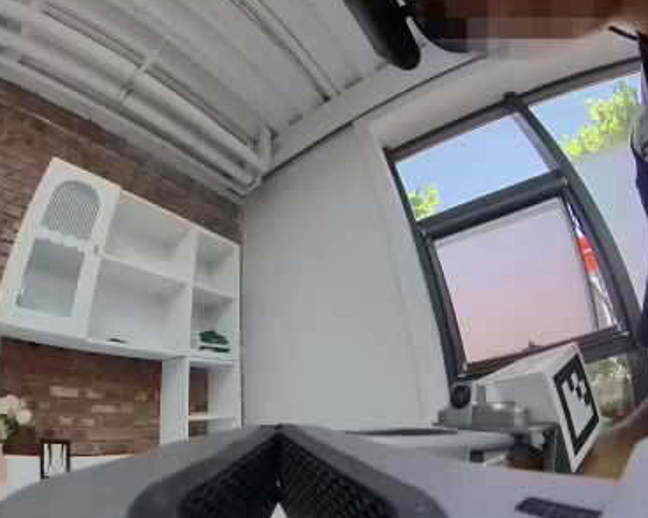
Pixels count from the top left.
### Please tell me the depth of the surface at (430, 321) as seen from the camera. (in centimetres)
It's about 118.3 centimetres away.

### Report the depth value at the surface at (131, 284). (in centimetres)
Roughly 103.7 centimetres.

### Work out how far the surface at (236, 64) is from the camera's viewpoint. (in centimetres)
155.2 centimetres.

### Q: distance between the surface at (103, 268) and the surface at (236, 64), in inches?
61.5 inches

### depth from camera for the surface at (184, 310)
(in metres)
About 1.075 metres from the camera.

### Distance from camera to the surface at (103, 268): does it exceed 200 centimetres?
No.

